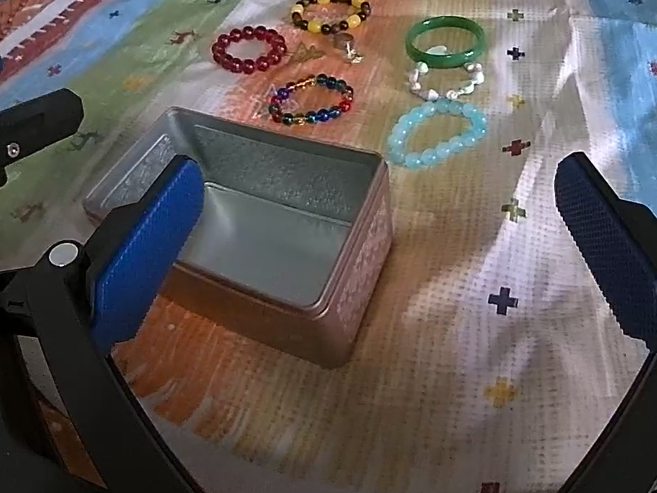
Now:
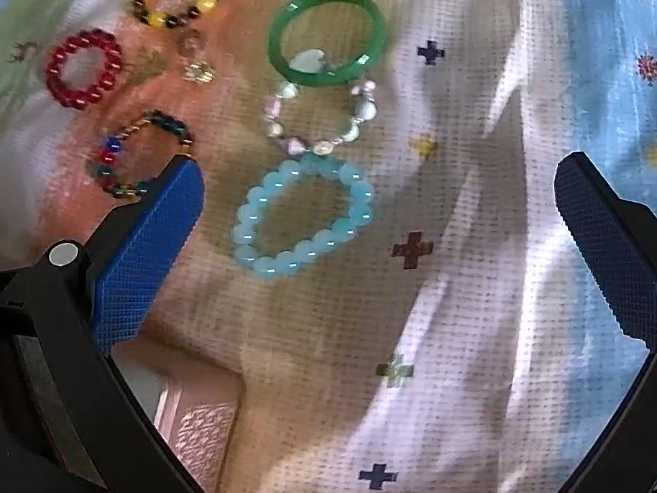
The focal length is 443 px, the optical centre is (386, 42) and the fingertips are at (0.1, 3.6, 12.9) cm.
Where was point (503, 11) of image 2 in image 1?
[560, 33]
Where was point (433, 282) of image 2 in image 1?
[532, 159]
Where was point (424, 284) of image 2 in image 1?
[527, 161]
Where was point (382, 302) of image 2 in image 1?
[499, 174]
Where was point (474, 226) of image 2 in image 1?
[554, 134]
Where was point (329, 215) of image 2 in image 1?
[456, 131]
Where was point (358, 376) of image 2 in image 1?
[488, 215]
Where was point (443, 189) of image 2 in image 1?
[531, 120]
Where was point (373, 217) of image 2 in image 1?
[487, 133]
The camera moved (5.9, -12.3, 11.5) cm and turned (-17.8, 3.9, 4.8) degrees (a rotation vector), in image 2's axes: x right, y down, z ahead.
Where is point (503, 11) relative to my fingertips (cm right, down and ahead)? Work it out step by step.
Match in image 1: (560, 33)
Lens distortion: small
Corrected for the turn = (560, 33) rotated by (17.8, -3.9, -4.8) degrees = (528, -122)
Shift in y = -122 - 11 = -133 px
Pixels from centre = -122 - 42 = -164 px
Depth = (focal length * move down - pixels from centre * move ahead) / shift = (443 * (-12.3) - (-164) * 11.5) / (-133) = (-5448.9 - (-1886)) / (-133) = -3562.9 / (-133) = 26.8 cm
Right of the camera: about 7.3 cm
Down from the camera: about -1.9 cm
Offset = (right, down, depth) - fingertips = (7.3, -1.9, 26.8) - (0.1, 3.6, 12.9) = (7.2, -5.5, 13.9) cm
Would the fingertips close on that exact spot? no
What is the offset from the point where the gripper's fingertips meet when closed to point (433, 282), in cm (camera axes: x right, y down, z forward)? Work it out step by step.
Match in image 1: (532, 159)
Lens distortion: large, but it mostly cancels out here
Corrected for the turn = (532, 159) rotated by (17.8, -3.9, -4.8) degrees = (499, 7)
Shift in y = 7 - 282 = -275 px
Pixels from centre = 7 - 42 = -35 px
Depth = (focal length * move down - pixels from centre * move ahead) / shift = (443 * (-12.3) - (-35) * 11.5) / (-275) = (-5448.9 - (-402.5)) / (-275) = -5046.4 / (-275) = 18.4 cm
Right of the camera: about 2.2 cm
Down from the camera: about 11.2 cm
Offset = (right, down, depth) - fingertips = (2.2, 11.2, 18.4) - (0.1, 3.6, 12.9) = (2.1, 7.6, 5.5) cm
Would the fingertips close on that exact spot? no
